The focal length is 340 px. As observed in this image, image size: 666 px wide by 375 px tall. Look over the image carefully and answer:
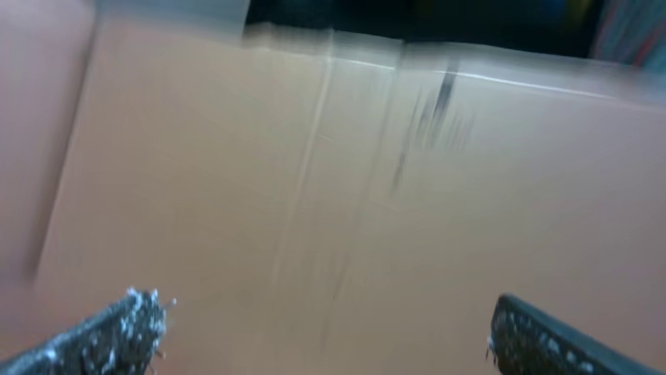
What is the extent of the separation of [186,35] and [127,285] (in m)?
0.637

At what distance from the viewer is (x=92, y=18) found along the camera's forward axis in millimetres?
947

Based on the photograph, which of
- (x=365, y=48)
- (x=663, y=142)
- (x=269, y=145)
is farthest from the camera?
(x=269, y=145)

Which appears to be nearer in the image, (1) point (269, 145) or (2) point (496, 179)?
(2) point (496, 179)

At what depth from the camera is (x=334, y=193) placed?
2.225 ft

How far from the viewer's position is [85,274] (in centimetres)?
88.0

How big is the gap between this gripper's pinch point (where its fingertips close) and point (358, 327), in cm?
60.6

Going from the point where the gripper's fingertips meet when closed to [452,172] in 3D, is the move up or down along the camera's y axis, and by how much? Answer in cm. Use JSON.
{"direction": "up", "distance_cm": 5.9}

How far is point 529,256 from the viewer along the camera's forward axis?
0.562 metres

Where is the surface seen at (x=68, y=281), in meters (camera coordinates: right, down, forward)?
(-0.705, 0.258, 0.900)

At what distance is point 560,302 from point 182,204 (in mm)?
779

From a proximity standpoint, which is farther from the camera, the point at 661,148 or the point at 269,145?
the point at 269,145

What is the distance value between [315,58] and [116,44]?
23.26 inches

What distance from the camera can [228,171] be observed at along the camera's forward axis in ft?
2.495

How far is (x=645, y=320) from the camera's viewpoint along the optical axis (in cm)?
50.6

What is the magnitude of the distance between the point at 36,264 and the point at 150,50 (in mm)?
684

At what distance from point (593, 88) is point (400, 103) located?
12.30 inches

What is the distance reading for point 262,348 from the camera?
0.708m

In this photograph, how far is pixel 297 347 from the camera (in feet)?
2.250

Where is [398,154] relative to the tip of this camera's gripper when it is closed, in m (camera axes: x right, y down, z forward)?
(0.130, -0.094, 0.548)

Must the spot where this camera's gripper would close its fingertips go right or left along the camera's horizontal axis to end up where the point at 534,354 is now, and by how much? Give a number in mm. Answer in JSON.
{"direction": "right", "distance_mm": 48}

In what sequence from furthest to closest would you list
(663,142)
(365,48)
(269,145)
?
(269,145), (365,48), (663,142)

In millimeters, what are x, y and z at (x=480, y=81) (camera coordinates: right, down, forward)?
(270, -187, 603)

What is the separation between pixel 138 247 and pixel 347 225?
1.760 feet

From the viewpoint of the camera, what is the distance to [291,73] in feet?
2.383

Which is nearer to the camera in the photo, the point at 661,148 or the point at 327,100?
the point at 661,148

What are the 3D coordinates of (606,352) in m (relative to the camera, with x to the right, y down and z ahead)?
(0.052, 0.031, 0.063)
